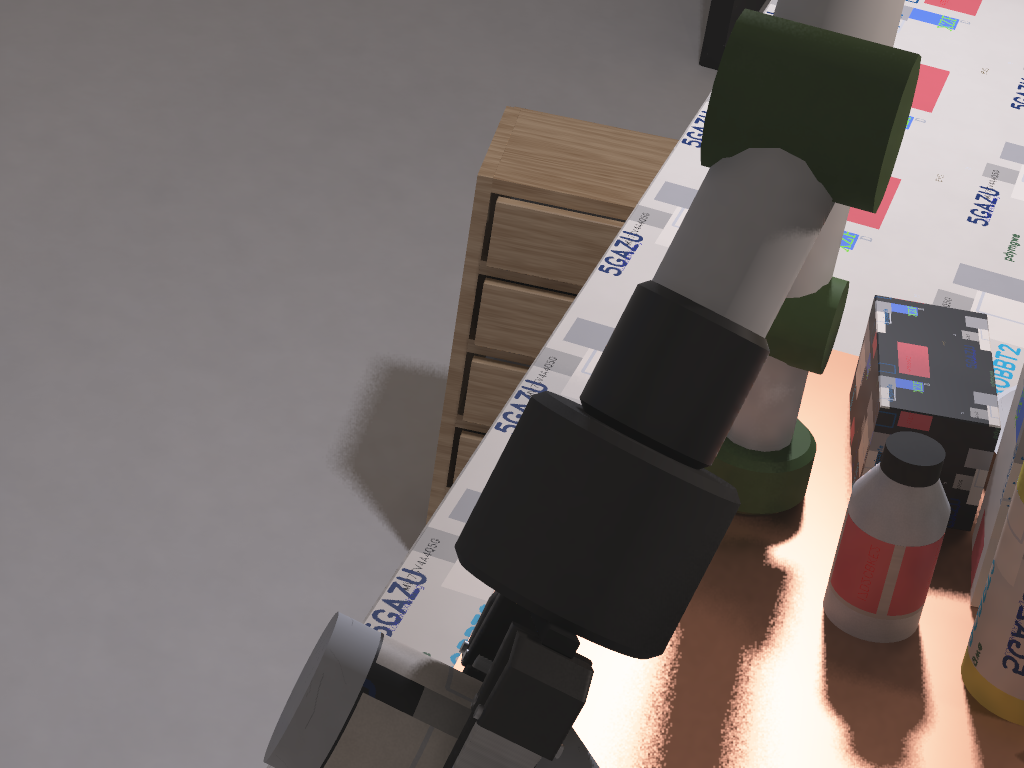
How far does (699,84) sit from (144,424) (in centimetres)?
132.0

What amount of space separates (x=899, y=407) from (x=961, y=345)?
86 millimetres

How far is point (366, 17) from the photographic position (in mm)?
3834

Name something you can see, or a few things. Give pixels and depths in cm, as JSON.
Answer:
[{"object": "bottle", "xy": [890, 542], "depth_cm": 121.1}]

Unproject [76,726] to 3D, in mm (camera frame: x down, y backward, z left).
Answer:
(331, -2365, 421)

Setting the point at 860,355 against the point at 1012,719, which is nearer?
the point at 1012,719

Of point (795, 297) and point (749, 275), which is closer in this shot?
point (749, 275)

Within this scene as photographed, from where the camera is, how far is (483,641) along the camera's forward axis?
0.806 meters

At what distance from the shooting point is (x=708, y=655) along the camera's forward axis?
47.85 inches

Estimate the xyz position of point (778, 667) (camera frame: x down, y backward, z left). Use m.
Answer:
(0.141, -1.215, -0.132)

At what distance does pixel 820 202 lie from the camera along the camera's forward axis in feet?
2.484

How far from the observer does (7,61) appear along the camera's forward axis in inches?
139.14

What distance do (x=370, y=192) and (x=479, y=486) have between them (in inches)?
81.63

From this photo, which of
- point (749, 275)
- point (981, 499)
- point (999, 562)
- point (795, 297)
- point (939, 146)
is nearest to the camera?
point (749, 275)

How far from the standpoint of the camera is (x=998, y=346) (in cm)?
151.8

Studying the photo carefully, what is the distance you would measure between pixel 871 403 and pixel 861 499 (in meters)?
0.133

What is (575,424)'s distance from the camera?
74.4 cm

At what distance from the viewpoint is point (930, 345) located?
136.4 cm
